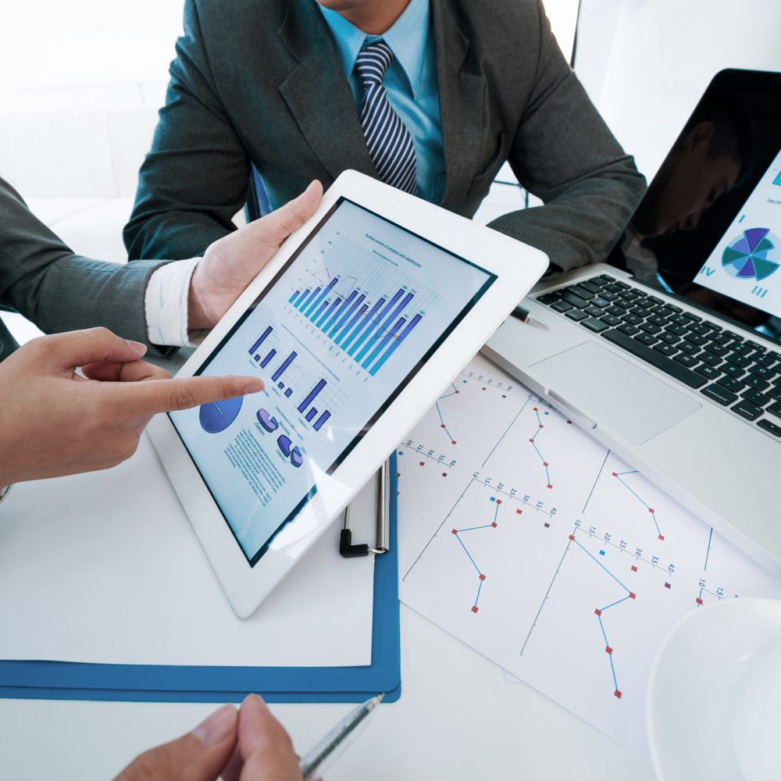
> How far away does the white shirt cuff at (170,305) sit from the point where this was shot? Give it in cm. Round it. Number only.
45
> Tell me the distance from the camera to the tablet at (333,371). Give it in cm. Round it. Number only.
33
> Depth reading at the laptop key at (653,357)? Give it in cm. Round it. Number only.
43
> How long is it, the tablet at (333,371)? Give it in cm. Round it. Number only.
24
